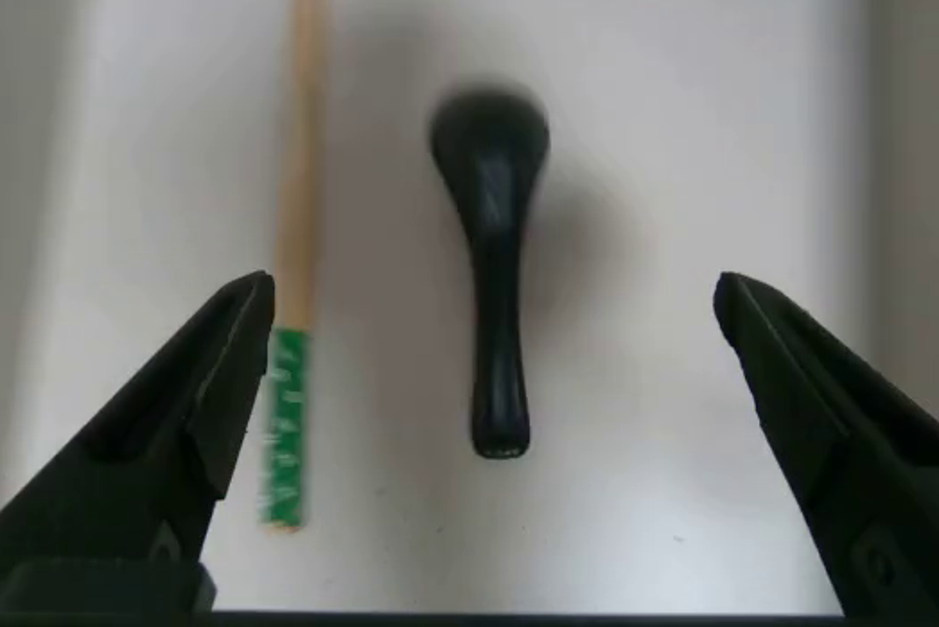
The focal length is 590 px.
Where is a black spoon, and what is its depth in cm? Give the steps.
Location: (487, 130)
Endpoints: (490, 90), (490, 457)
Size in pixels = 457 − 90 = 367 px
Actual size ≈ 14.3 cm
Depth = focal length × actual size ÷ size in pixels = 590 × 14.3 ÷ 367 = 23.0 cm
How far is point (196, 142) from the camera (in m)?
0.244
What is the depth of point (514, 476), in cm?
22.6
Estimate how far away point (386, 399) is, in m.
0.232
